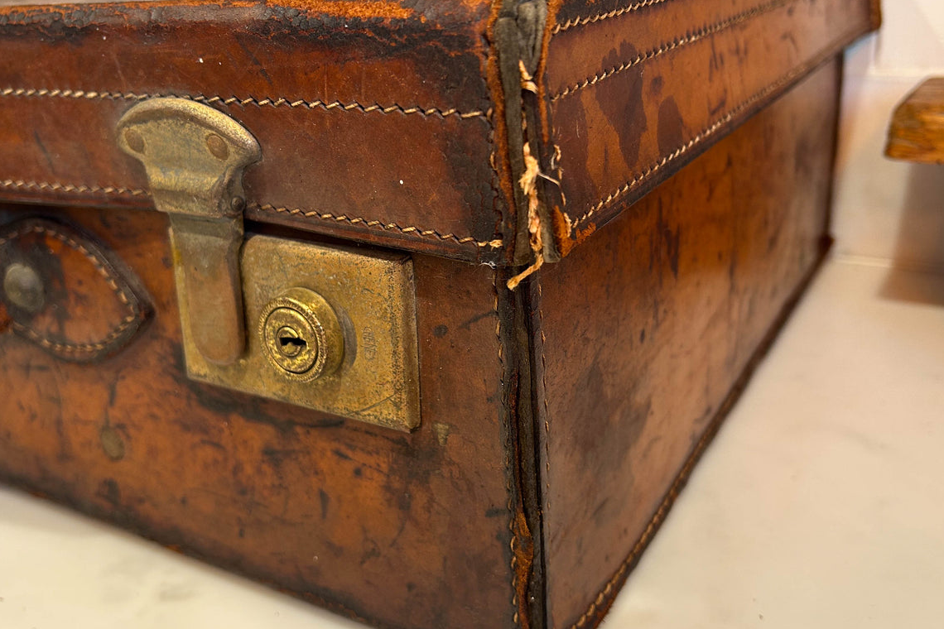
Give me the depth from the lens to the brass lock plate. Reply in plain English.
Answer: The image puts the brass lock plate at a depth of 11.4in.
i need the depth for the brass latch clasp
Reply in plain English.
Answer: Judging by eye, the brass latch clasp is 11.5in from the camera.
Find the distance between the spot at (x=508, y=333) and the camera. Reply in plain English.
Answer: The image puts the spot at (x=508, y=333) at a depth of 10.8in.
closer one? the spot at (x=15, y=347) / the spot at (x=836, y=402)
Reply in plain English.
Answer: Of the spot at (x=15, y=347) and the spot at (x=836, y=402), the shallower in depth is the spot at (x=15, y=347).
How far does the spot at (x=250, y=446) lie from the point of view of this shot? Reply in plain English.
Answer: The spot at (x=250, y=446) sits 12.8in from the camera.
